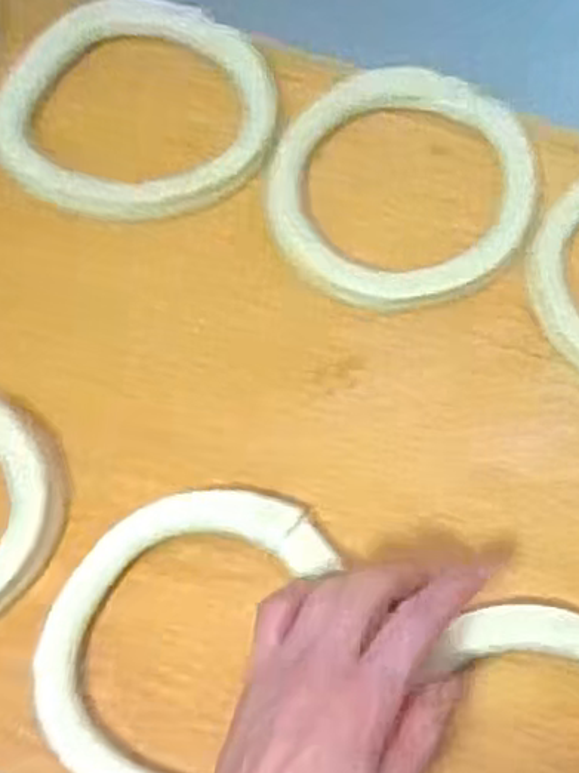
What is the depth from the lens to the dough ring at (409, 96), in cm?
53.0
